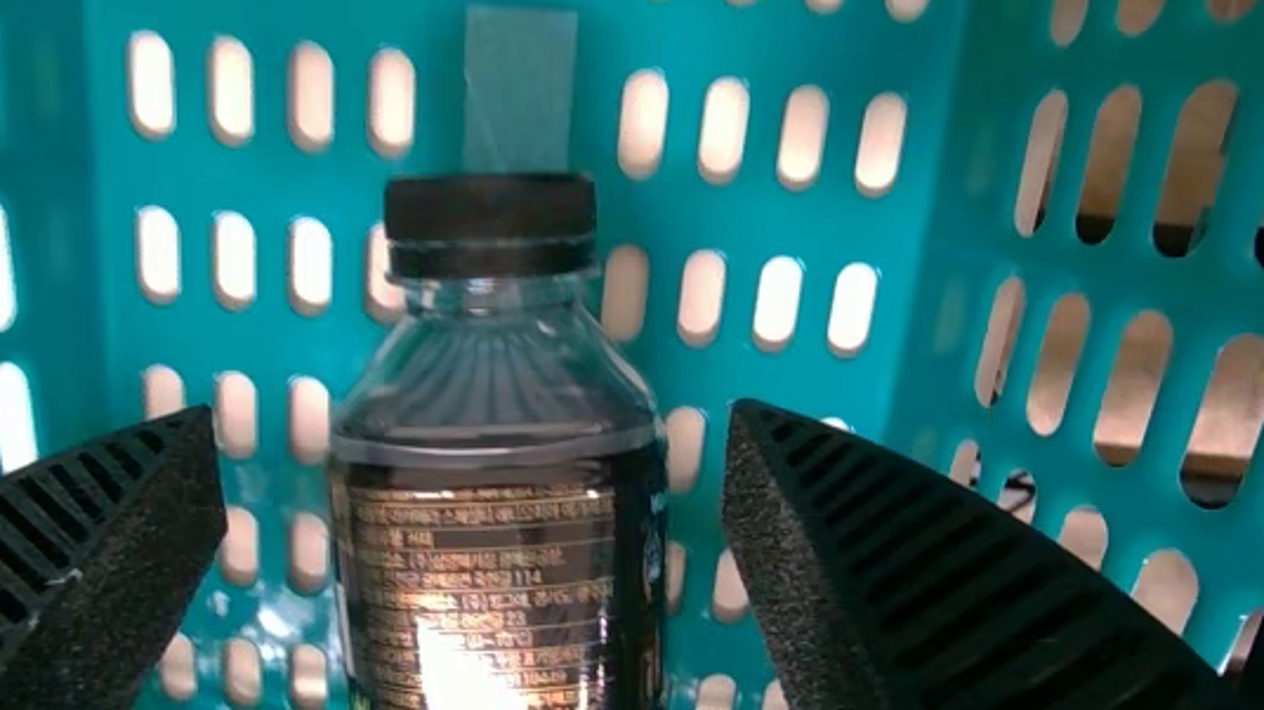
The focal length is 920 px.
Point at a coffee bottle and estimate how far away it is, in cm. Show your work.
Pixel: (503, 638)
Edge pixels: (336, 582), (659, 582)
Size in the image = 659 - 336 = 323 px
Actual size ≈ 6.2 cm
Depth = focal length * actual size / size in the image = 920 * 6.2 / 323 = 17.7 cm
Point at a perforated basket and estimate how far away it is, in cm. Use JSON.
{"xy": [769, 326], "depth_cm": 22.4}
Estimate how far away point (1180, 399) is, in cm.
14.3
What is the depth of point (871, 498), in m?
0.108
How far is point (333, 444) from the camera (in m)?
0.176
